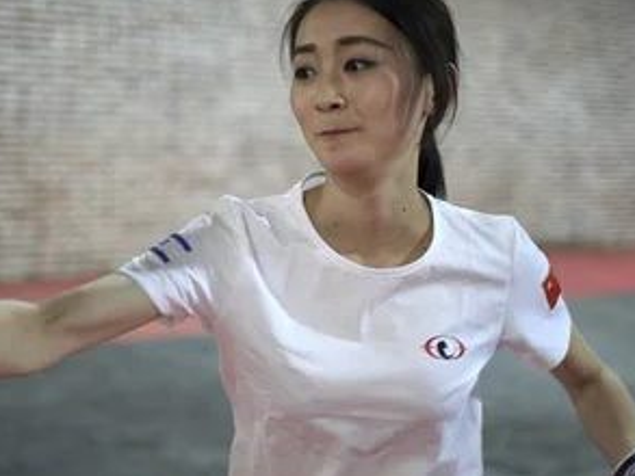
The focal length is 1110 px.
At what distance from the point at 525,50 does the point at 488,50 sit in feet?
1.59

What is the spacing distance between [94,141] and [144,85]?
574 mm

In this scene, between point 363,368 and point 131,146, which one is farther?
point 131,146

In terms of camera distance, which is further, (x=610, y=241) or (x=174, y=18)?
(x=610, y=241)

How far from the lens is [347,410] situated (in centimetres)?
127

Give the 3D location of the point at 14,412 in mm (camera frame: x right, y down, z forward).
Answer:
(-1203, 693, 4348)

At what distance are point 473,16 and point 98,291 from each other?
9.13 metres

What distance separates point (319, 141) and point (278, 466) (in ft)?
1.26

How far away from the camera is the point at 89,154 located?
7743 mm

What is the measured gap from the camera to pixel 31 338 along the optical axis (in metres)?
1.11

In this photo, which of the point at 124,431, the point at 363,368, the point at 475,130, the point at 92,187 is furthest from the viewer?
the point at 475,130

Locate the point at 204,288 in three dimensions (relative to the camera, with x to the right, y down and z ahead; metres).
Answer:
(-0.13, 0.06, 1.29)

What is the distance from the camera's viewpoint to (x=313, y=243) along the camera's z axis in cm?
131

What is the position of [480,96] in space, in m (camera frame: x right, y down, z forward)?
(1.46, -1.29, 10.19)

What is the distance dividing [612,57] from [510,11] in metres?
1.54

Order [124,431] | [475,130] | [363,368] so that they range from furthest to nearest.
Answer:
[475,130], [124,431], [363,368]

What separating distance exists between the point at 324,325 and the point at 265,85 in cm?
754

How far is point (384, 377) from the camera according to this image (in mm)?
1269

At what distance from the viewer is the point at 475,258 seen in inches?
54.3

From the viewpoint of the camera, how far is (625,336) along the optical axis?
6758 millimetres

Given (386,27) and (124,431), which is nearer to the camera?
(386,27)

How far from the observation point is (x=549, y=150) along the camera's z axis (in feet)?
35.4

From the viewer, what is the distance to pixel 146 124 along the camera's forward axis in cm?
801
